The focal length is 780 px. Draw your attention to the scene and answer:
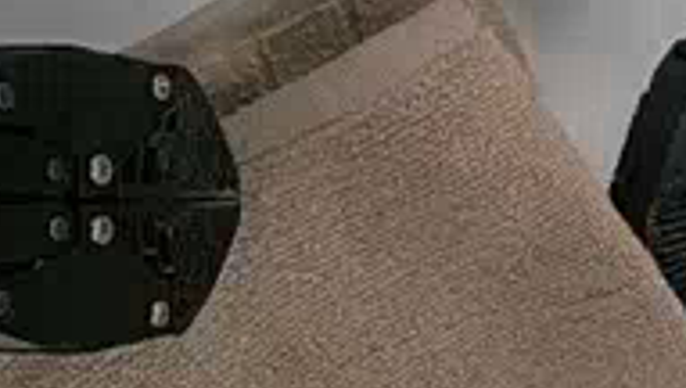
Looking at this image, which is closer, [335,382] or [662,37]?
[335,382]

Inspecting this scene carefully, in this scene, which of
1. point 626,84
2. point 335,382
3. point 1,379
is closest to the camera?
point 1,379

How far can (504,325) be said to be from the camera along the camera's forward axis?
0.21 meters

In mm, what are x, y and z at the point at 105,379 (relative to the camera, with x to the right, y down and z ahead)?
(-52, 42, 190)

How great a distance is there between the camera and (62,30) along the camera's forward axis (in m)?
0.25

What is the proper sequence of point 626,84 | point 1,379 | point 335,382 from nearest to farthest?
point 1,379, point 335,382, point 626,84

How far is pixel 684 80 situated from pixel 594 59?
0.319 ft

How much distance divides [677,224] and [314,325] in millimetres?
110

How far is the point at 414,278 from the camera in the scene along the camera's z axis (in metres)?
0.21

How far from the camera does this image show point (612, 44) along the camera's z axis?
316 millimetres

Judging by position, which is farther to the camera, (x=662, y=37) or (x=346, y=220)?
(x=662, y=37)

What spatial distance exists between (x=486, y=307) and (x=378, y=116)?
0.06 metres

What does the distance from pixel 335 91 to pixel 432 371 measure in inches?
3.10

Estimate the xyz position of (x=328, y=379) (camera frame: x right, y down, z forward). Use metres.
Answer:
(-0.003, 0.047, 0.204)

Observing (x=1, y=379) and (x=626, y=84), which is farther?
(x=626, y=84)

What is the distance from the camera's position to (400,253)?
0.20 meters

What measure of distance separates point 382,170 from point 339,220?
0.055ft

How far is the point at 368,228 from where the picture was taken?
0.20 metres

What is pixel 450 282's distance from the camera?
0.21 metres

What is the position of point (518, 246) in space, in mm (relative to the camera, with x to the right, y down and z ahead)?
(48, 14, 209)

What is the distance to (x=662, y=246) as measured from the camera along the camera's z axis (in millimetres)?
221

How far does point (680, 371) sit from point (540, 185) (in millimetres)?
76

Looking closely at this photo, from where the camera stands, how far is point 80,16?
0.816ft
